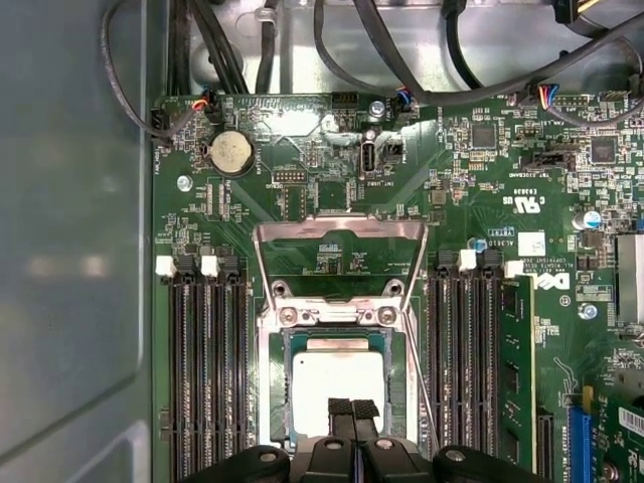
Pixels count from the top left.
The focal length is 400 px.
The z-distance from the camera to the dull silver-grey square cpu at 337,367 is 18.3 centimeters.
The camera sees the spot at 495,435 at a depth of 18.7 centimeters.
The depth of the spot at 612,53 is 20.5 centimeters.
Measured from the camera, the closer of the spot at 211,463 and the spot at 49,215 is the spot at 49,215.
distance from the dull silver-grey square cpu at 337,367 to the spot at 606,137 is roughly 17.2 centimeters
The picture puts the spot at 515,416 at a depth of 17.1 centimeters.
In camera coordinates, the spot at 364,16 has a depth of 13.5 centimeters.
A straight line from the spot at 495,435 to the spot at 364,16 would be 18.9 centimeters long.
